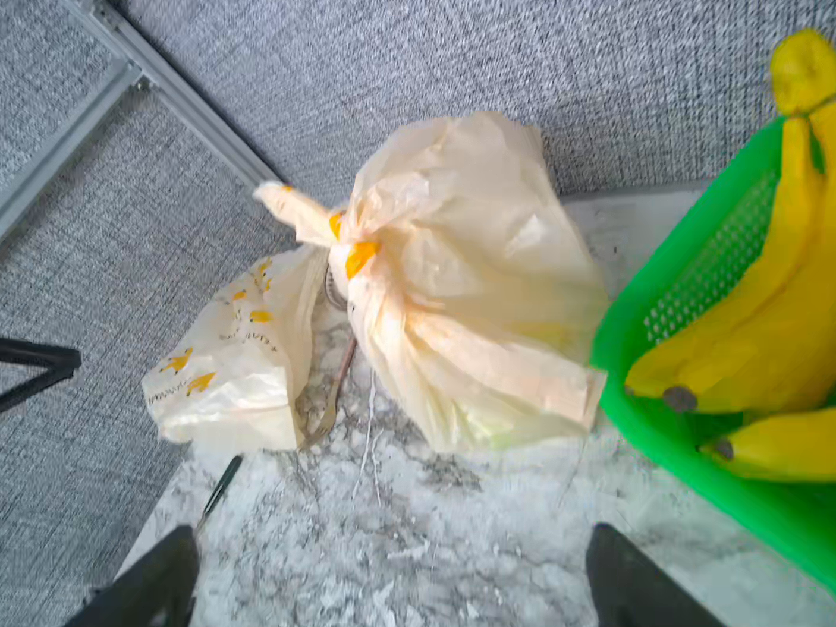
Distance the end effector must still advance to draw level with the yellow banana at (x=651, y=377)? No need to be exact. Write numbers in words.
one hundred thirty-five millimetres
For alignment with the yellow banana at (x=651, y=377), would you move the gripper left or right?
right
Would you need to slide right to line up with the green basket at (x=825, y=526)? (yes/no)
yes
Compute the distance between the fingertips and the bag at (x=461, y=261). No need to be exact. Write numbers in words.
two hundred twelve millimetres
Along the approach direction, how far is the green basket past the fingertips? No need to be exact. Write numbers in words.
sixty-five millimetres
